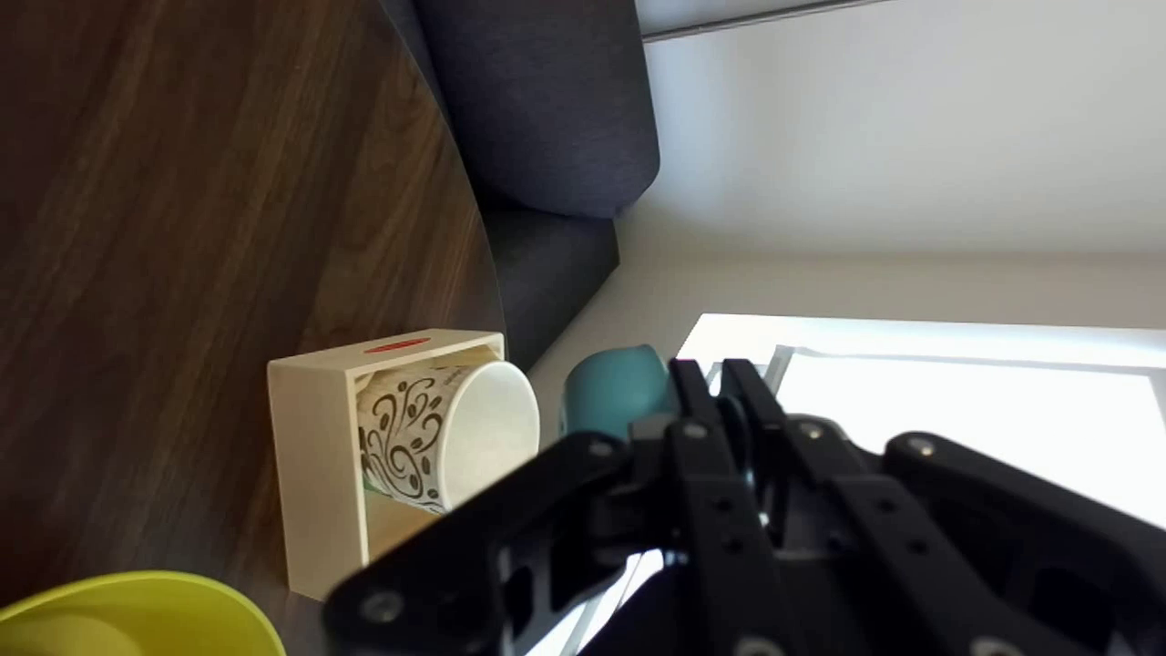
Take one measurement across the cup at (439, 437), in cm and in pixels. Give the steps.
Physical span ~ 9.8 cm
Opposite edges: (359, 443), (538, 431)
Span in pixels = sqrt((538 - 359)**2 + (443 - 431)**2) = 179 px
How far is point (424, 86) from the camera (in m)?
0.46
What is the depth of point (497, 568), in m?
0.09
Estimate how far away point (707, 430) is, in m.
0.13
